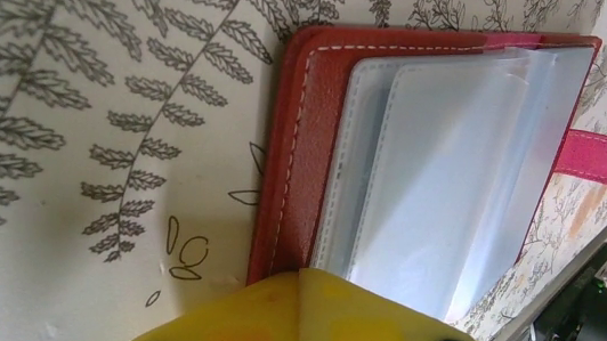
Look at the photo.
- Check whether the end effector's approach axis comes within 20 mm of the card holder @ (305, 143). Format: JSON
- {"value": false}
